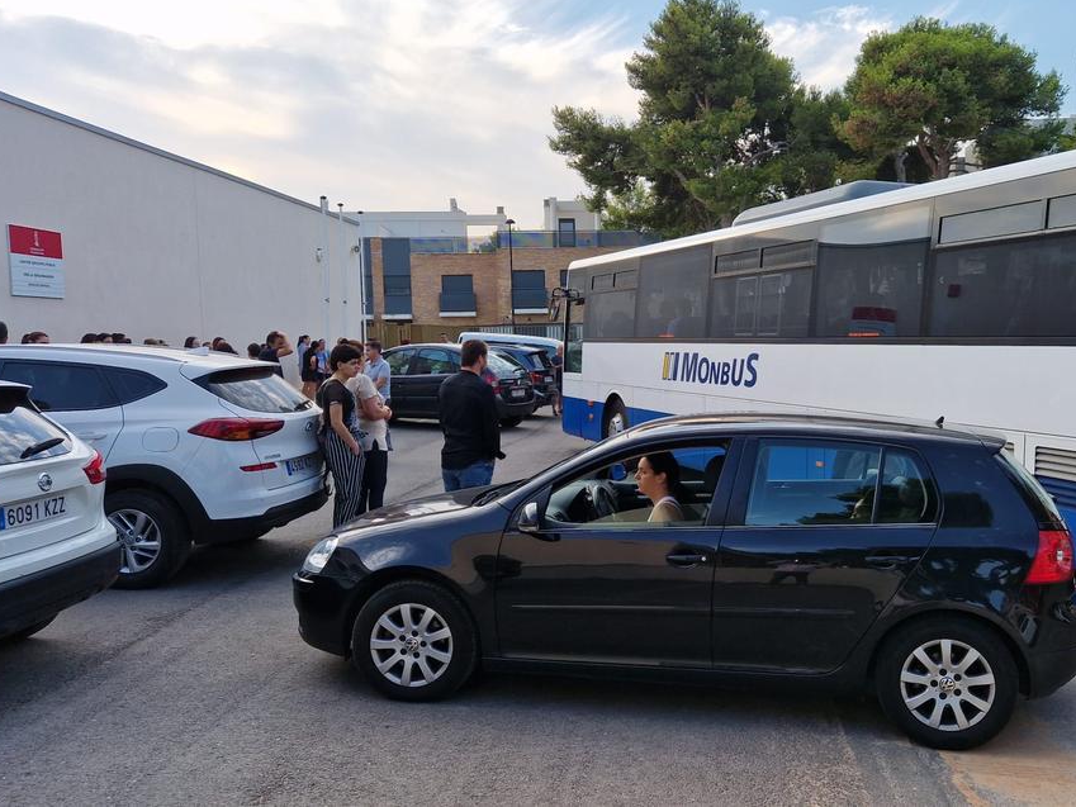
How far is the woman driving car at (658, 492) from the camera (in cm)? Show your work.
Endpoints: (654, 453), (666, 524)
Real size ≈ 37.9 cm
Size in pixels = √((666 − 654)² + (524 − 453)²) = 72 px
Focal length ≈ 930 px
Distance = focal length × real size / size in pixels = 930 × 37.9 / 72 = 489.5 cm
